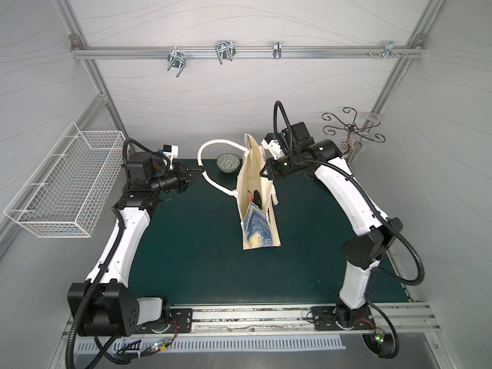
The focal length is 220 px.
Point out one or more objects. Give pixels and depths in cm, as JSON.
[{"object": "copper jewelry stand black base", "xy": [353, 127], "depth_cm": 91.2}, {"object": "aluminium base rail", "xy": [400, 317], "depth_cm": 77.2}]
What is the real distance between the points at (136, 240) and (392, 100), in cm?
110.7
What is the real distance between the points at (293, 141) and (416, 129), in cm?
55.7
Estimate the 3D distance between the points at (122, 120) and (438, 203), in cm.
130.4
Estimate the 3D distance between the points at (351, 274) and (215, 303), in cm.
47.0
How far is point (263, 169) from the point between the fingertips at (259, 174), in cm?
3.6
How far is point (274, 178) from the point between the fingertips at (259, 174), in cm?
11.2
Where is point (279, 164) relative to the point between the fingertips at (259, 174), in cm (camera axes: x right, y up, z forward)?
4.7, 2.8, -11.0
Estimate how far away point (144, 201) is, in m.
0.554
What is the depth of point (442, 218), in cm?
72.2
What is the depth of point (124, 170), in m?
0.572
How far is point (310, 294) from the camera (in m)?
0.817
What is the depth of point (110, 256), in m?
0.437
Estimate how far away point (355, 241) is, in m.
0.502
